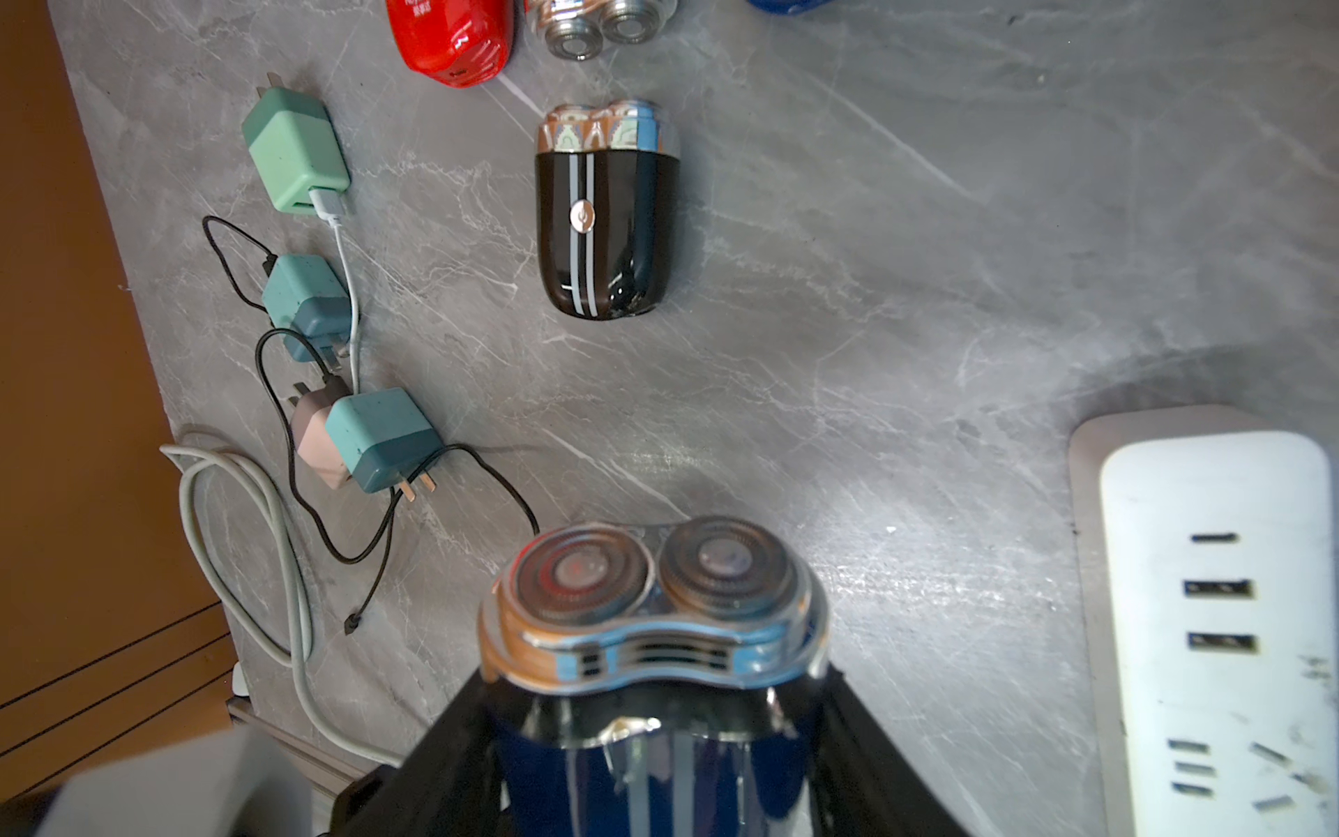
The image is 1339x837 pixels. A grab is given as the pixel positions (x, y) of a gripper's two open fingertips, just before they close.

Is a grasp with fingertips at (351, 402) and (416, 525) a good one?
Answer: No

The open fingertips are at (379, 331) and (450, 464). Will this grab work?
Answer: No

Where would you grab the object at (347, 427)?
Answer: [[370, 381], [437, 511]]

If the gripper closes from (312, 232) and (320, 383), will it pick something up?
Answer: Yes

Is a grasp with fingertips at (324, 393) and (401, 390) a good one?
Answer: No

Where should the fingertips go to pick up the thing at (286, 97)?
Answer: [[292, 224], [369, 199]]

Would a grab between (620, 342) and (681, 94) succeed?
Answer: Yes

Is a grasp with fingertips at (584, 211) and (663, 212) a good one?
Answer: No

